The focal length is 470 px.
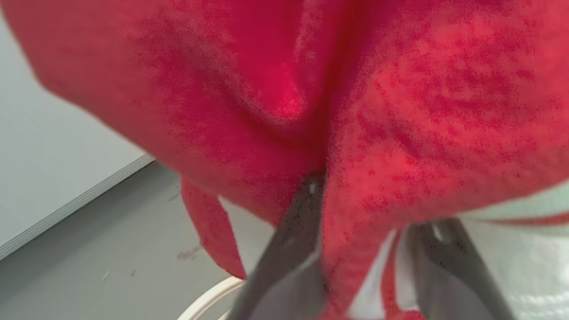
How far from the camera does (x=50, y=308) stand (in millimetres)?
612

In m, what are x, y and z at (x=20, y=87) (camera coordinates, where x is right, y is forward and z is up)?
(-0.266, 0.509, 0.074)

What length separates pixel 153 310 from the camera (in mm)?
593

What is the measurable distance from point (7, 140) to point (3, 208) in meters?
0.087

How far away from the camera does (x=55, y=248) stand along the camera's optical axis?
67.5 cm

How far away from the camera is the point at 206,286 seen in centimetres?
60.5

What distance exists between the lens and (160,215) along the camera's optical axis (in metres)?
0.693

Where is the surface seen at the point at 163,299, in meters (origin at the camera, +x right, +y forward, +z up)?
(-0.145, 0.600, -0.171)

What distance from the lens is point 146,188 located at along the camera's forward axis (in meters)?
0.730

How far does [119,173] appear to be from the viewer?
2.144 ft

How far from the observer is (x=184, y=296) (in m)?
0.597

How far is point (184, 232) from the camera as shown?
665mm

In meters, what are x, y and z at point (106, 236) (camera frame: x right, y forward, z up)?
(-0.240, 0.678, -0.104)
